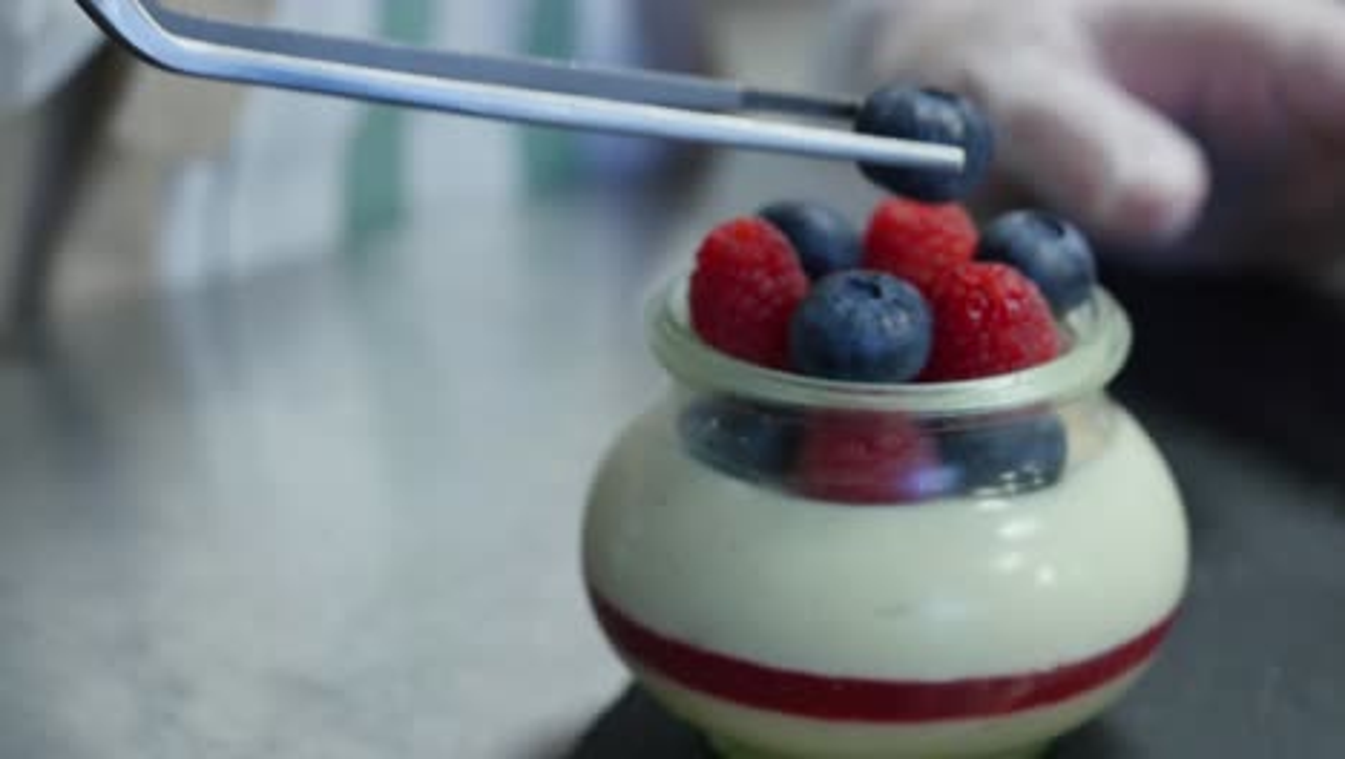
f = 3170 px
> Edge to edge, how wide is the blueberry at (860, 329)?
I'd say 18 millimeters.
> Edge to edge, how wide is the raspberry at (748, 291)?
I'd say 19 millimeters.
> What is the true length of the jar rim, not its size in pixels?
My estimate is 61 millimeters.
